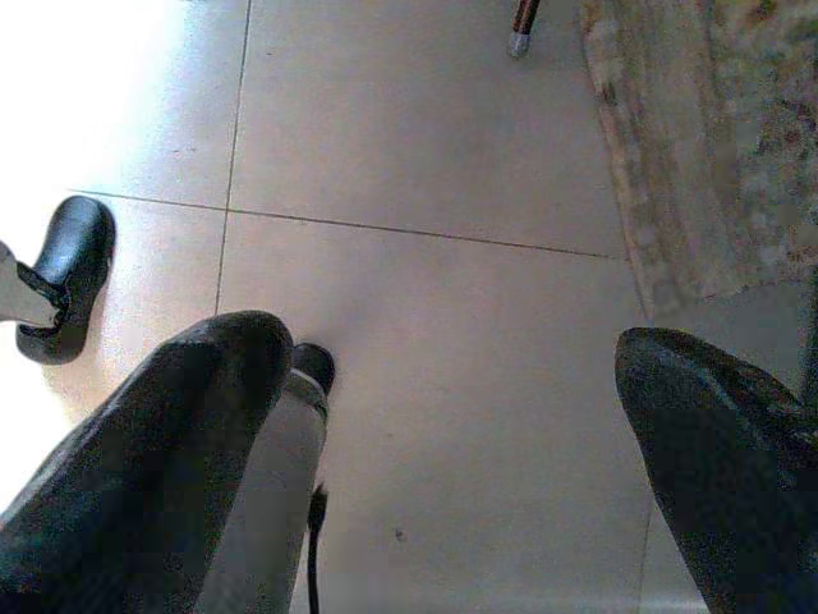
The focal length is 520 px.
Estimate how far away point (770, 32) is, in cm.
65.4
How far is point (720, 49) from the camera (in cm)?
65.7
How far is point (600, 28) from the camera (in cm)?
63.4
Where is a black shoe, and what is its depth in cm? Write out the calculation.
Location: (78, 250)
Opposite edges: (40, 362), (94, 200)
Apparent size = sqrt((94 - 40)**2 + (362 - 200)**2) = 171 px
Real size ~ 19.6 cm
Distance = focal length * real size / apparent size = 520 * 19.6 / 171 = 59.6 cm
